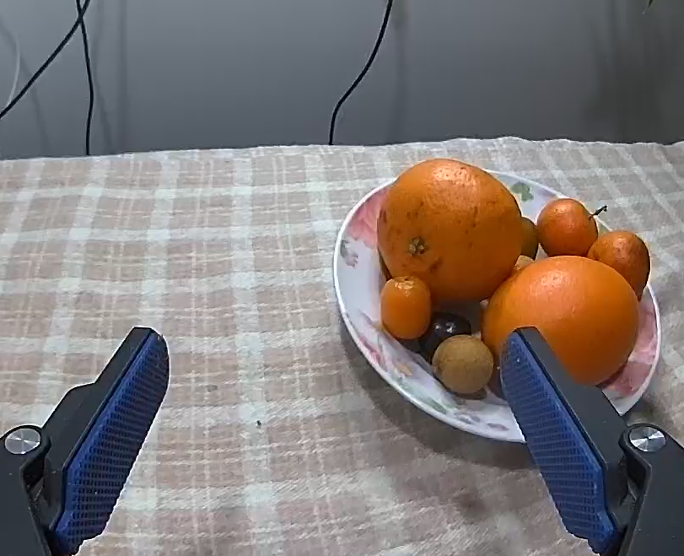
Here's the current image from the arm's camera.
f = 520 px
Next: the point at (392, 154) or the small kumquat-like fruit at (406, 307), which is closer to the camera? The small kumquat-like fruit at (406, 307)
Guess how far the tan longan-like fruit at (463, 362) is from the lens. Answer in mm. 210 mm
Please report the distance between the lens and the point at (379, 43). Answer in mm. 464 mm
